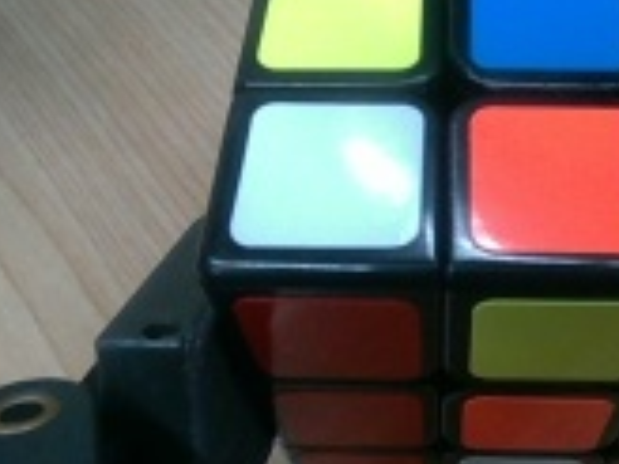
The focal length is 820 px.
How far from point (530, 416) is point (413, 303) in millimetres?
22

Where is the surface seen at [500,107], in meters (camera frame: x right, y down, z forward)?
(0.014, -0.009, 0.060)

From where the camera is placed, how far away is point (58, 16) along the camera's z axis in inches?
7.19

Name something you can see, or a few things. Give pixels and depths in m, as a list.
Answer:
- cube [545,92]: 0.060 m

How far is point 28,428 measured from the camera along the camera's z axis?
65 mm

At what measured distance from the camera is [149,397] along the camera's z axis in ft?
0.21

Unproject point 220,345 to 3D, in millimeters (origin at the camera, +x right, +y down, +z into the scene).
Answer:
(-7, 9, 68)

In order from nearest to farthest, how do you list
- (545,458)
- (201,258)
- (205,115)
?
(201,258)
(545,458)
(205,115)

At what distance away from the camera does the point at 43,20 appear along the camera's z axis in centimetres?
18.3

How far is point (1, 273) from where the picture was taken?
0.480 ft

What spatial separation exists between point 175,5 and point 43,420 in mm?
133

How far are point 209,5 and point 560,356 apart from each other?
0.459 feet

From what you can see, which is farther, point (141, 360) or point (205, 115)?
point (205, 115)

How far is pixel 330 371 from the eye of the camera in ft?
0.22

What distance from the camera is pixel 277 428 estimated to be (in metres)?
0.09

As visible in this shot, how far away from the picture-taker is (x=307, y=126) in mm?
61

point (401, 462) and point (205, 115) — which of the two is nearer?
point (401, 462)
